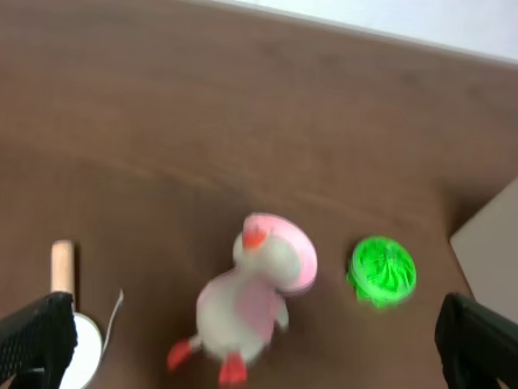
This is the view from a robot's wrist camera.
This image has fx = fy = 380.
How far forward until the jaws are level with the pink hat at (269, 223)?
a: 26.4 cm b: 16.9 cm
b

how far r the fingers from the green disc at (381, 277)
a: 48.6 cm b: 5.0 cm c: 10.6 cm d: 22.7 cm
d

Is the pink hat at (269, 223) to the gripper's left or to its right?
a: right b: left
a

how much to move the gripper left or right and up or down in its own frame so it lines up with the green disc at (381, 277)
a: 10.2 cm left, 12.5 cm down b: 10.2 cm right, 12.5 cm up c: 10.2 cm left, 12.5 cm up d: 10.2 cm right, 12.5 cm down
d

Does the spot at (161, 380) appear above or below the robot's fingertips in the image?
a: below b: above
a

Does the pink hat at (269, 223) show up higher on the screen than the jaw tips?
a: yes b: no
a

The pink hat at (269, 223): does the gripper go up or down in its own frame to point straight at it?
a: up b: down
b

